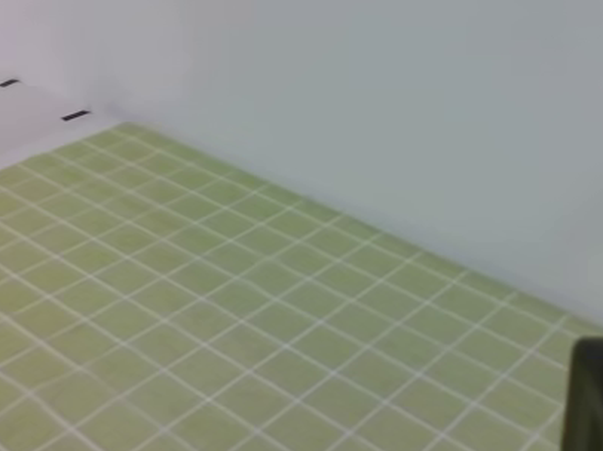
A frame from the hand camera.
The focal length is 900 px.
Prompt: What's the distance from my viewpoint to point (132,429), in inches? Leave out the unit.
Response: 23.8

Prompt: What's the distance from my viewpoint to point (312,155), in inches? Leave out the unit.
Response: 33.9

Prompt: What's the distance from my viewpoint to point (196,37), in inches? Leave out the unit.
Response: 35.8

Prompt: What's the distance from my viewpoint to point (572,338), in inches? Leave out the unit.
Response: 27.1

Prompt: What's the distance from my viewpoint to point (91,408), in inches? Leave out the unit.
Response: 24.5

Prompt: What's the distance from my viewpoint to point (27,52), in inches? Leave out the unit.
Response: 44.9

